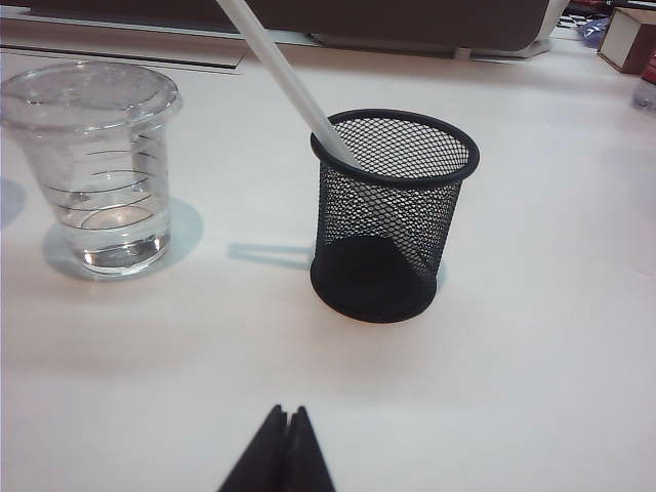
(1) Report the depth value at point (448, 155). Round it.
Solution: 26 cm.
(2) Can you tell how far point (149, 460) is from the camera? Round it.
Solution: 21 cm.
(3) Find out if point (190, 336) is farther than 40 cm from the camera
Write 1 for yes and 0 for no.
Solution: 0
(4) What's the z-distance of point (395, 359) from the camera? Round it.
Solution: 26 cm.
